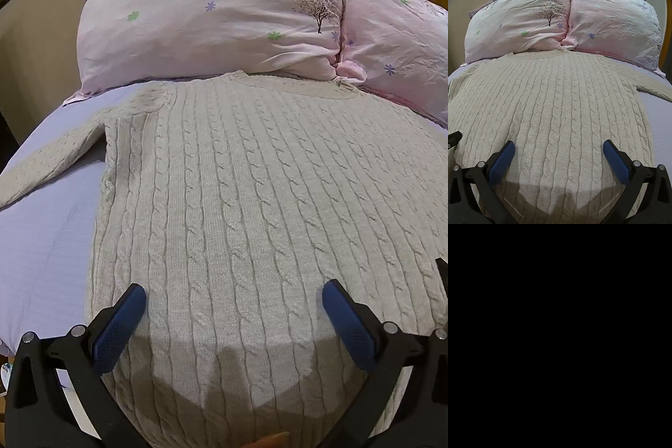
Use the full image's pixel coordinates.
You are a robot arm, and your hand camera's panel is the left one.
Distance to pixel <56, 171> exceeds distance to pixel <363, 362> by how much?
0.123 metres
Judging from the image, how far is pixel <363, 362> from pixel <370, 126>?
0.271 metres
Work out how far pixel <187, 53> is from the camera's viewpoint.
0.276 metres
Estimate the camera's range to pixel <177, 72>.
0.314 metres
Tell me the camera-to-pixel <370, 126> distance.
0.207 metres
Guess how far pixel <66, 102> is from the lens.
0.392 metres
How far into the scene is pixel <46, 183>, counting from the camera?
0.182 metres
